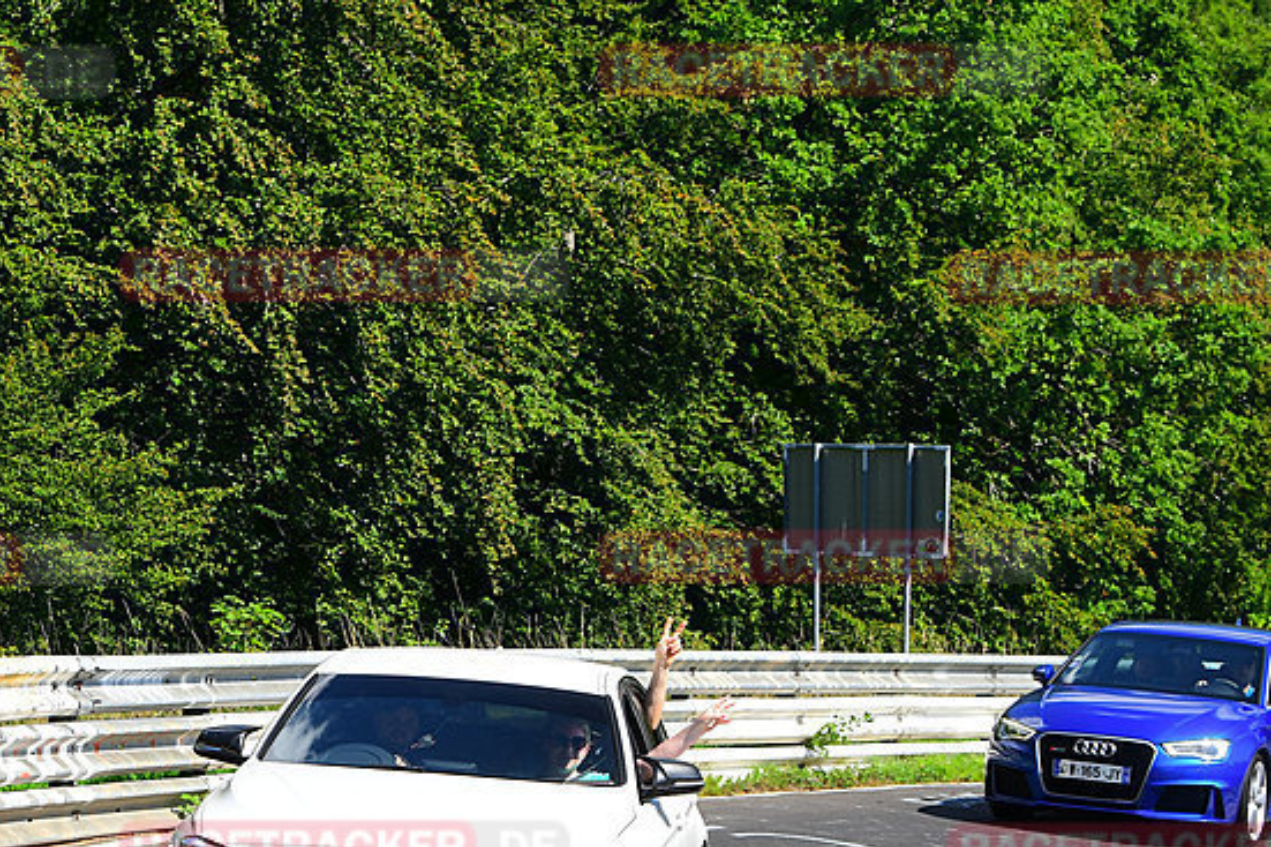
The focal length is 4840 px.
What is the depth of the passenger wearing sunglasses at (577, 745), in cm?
1934.4
